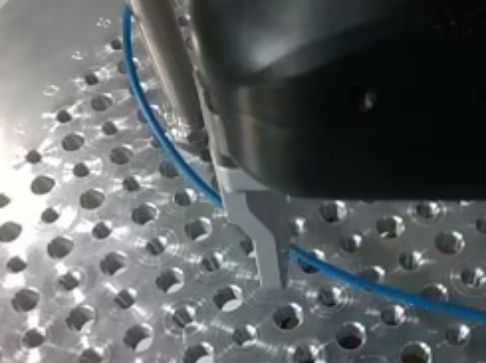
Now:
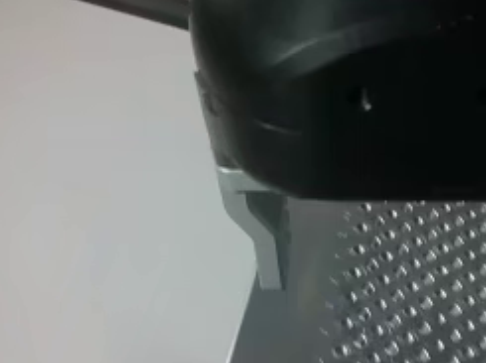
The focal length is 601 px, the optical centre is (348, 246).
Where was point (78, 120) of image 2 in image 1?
out of view
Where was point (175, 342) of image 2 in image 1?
out of view
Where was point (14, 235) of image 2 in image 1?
out of view
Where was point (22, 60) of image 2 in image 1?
out of view
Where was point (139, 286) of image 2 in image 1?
out of view
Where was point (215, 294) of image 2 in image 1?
out of view
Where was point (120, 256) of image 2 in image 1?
out of view
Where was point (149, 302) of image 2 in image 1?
out of view
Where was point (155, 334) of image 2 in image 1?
out of view
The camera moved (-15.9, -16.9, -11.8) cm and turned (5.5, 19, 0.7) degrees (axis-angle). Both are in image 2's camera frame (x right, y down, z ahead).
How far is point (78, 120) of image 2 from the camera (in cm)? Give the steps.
Same point in image 1: out of view, so can't triangulate
Depth by eye: about 45.3 cm
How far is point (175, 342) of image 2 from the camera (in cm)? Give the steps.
Same point in image 1: out of view, so can't triangulate
Depth by eye: about 34.9 cm
